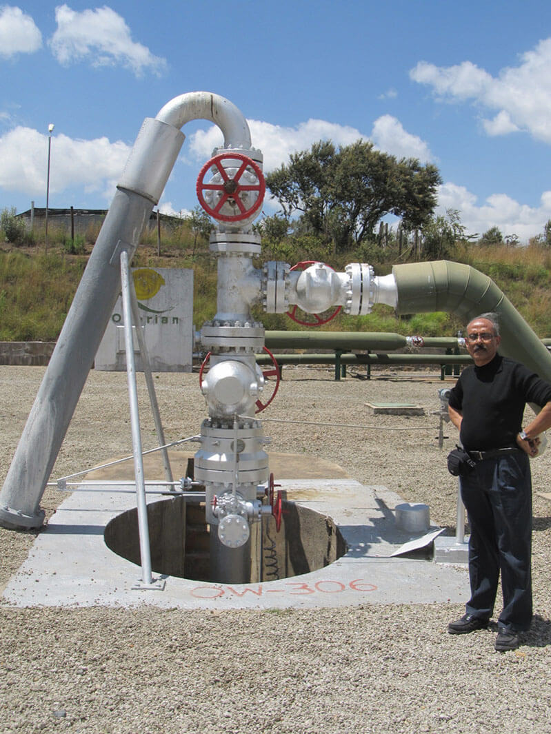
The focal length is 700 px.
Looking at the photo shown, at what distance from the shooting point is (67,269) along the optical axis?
73.6 ft

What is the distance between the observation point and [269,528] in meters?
5.95

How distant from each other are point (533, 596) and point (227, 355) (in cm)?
235

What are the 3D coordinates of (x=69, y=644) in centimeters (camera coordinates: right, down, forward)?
(-94, 127, 319)

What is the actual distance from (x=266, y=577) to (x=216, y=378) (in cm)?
226

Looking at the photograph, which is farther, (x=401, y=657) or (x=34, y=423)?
(x=34, y=423)

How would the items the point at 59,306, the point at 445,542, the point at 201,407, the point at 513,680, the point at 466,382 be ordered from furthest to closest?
the point at 59,306
the point at 201,407
the point at 445,542
the point at 466,382
the point at 513,680

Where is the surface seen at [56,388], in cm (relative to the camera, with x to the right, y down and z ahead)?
(-149, 15, 477)

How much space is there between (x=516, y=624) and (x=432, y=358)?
44.3 ft

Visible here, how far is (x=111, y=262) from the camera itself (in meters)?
4.84

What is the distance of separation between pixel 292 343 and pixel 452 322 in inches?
364

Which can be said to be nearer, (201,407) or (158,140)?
(158,140)

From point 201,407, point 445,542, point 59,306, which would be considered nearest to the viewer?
point 445,542

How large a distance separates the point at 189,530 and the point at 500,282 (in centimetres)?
2233

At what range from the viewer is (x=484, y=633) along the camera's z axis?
11.3ft

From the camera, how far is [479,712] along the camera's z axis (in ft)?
9.03

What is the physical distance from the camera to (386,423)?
414 inches

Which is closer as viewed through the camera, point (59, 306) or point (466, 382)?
point (466, 382)

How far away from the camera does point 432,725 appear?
267cm

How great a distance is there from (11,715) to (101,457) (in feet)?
16.9

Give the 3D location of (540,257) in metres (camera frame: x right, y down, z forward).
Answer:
(10.54, -4.37, 27.89)

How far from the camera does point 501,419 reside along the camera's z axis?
3367 mm

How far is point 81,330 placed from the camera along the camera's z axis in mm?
4816
